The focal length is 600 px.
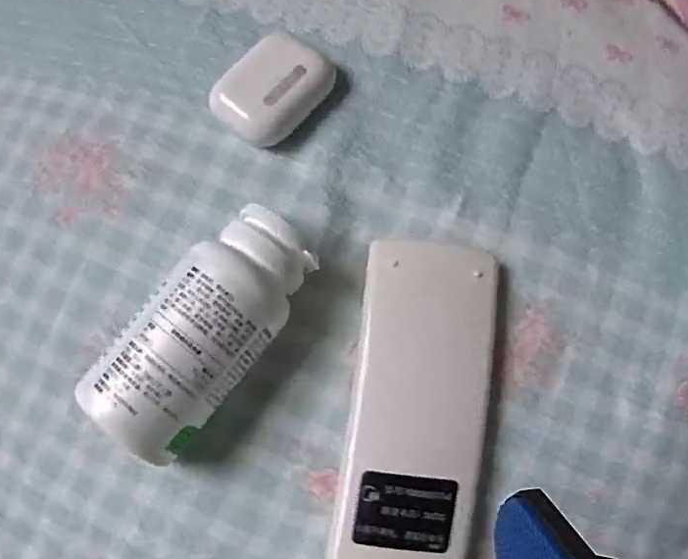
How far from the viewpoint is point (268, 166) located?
276 millimetres

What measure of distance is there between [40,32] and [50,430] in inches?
8.82

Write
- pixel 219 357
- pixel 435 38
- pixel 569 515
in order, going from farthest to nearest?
pixel 435 38
pixel 569 515
pixel 219 357

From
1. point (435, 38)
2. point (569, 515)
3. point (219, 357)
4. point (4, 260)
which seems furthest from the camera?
point (435, 38)

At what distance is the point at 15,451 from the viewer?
23.9cm

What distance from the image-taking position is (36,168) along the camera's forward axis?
27.4 centimetres

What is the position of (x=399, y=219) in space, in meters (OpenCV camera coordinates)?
(0.025, -0.027, 0.270)

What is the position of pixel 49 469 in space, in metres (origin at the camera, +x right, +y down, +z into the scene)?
(-0.130, 0.084, 0.237)

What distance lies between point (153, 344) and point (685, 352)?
0.237 m

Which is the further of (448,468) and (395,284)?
(395,284)

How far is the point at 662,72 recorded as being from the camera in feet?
0.955

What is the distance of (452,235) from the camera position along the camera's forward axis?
268mm

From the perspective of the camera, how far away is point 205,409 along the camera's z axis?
0.219m

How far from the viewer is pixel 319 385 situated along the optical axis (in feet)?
0.821

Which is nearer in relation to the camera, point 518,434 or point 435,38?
point 518,434

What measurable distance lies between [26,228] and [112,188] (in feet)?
0.157

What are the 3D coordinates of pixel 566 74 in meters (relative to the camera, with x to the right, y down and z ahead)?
(0.119, -0.107, 0.289)

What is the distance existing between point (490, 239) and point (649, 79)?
0.140 m

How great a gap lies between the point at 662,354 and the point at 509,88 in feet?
0.481

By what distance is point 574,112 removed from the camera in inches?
11.21

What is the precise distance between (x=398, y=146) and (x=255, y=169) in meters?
0.068

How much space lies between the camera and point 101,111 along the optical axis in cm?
28.2

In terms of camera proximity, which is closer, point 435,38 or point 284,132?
point 284,132
